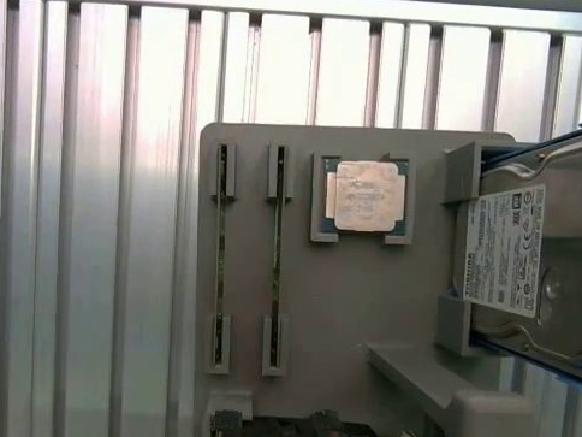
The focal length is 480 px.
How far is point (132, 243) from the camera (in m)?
0.318
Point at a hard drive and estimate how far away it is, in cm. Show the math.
Location: (540, 259)
Endpoints: (541, 148), (541, 364)
Size in pixels = 364 - 148 = 216 px
Actual size ≈ 10.2 cm
Depth = focal length * actual size / size in pixels = 480 * 10.2 / 216 = 22.7 cm
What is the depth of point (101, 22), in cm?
30.9
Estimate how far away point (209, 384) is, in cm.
31.8
